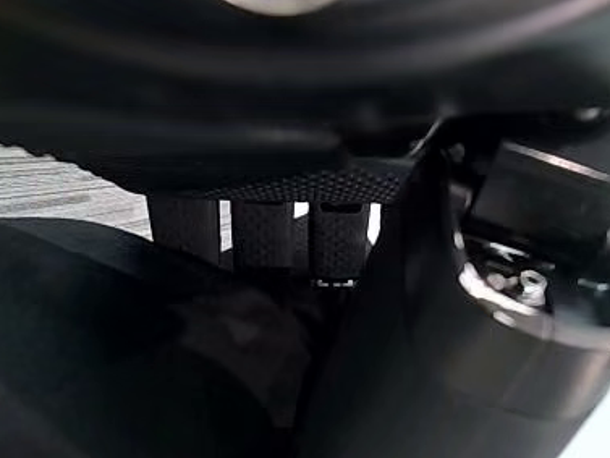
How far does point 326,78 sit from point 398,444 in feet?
0.176

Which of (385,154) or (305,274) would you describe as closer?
(385,154)

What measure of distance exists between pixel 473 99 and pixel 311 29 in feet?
0.072

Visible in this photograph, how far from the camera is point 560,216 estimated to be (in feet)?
0.208

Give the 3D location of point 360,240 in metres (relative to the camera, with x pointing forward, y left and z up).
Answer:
(0.124, -0.014, -0.003)

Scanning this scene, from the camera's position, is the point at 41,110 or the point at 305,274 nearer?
the point at 41,110

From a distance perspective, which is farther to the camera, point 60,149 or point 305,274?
point 305,274

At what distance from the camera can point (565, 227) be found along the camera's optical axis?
0.210ft

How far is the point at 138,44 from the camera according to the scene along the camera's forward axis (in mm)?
65

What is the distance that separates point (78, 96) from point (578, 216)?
2.63 inches

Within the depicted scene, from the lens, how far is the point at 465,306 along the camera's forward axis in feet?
0.195

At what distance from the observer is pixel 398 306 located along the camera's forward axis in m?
0.068

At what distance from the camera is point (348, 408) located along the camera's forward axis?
7.8cm

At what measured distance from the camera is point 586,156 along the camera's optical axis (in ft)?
0.202

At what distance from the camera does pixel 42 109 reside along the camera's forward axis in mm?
69

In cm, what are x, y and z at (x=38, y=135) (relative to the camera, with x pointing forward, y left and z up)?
(7.3, 3.7, 1.3)

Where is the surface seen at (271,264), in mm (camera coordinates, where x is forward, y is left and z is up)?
(123, 9, -9)

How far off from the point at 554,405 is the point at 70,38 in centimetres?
7.6

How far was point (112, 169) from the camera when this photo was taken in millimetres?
89
